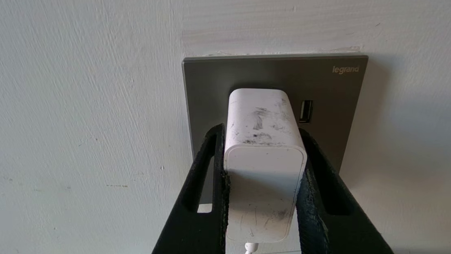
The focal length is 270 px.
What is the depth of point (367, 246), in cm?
6.8
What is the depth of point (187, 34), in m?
0.124
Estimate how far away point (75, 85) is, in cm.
13.8
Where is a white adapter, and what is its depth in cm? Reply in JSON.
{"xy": [264, 157], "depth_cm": 9.5}
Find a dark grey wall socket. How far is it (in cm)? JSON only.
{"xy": [275, 72], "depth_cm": 12.6}
